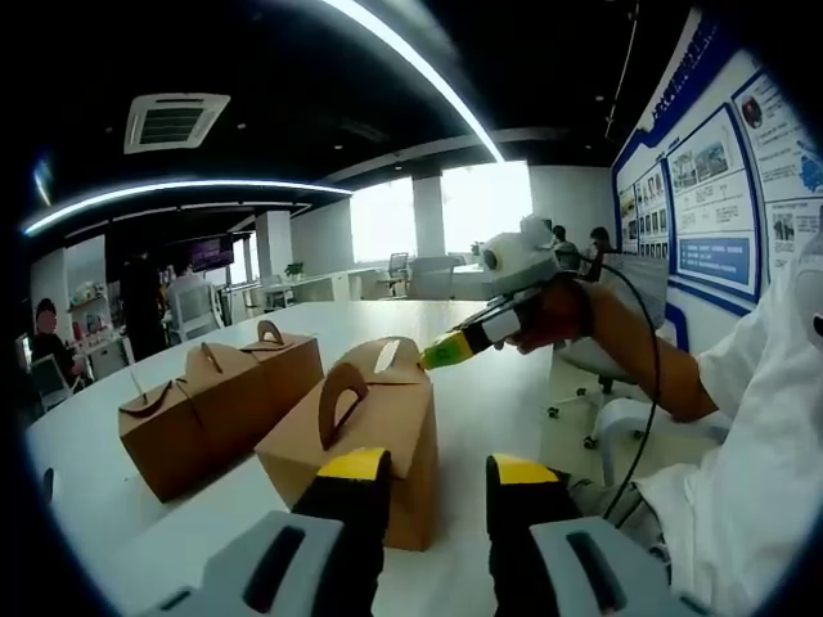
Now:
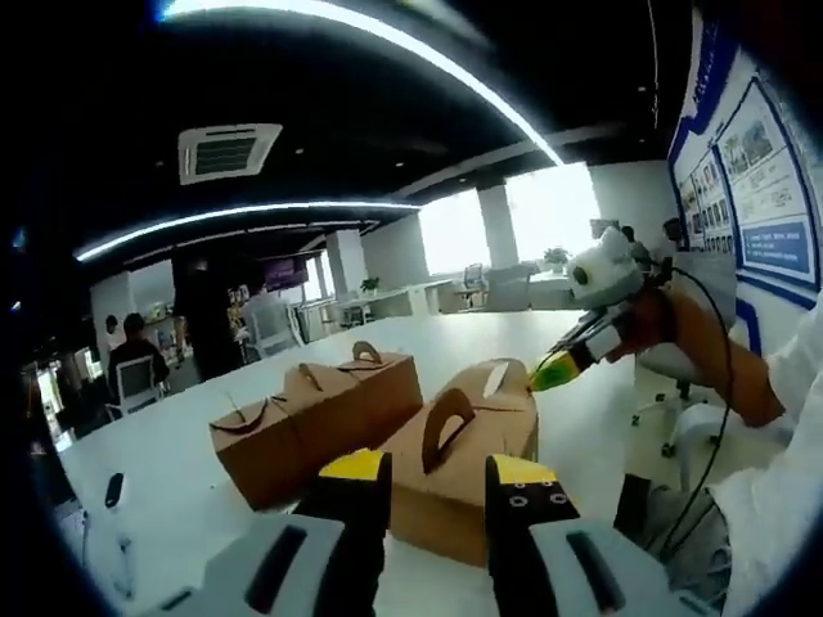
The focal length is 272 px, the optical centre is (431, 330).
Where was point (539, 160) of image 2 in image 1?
[480, 155]
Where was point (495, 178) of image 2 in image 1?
[432, 169]
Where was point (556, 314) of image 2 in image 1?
[475, 304]
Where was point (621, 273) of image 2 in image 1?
[536, 260]
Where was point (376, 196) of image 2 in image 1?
[310, 178]
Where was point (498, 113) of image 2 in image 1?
[446, 105]
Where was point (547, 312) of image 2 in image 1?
[467, 303]
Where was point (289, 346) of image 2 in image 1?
[210, 330]
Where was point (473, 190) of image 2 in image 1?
[408, 180]
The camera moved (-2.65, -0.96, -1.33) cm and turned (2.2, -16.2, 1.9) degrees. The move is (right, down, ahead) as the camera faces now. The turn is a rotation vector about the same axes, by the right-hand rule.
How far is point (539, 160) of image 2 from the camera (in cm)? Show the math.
In image 1: (480, 155)
Lens distortion: too large to triangulate
Estimated depth ~ 349.6 cm
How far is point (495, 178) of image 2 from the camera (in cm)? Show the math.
In image 1: (432, 169)
Lens distortion: too large to triangulate
Estimated depth ~ 415.5 cm
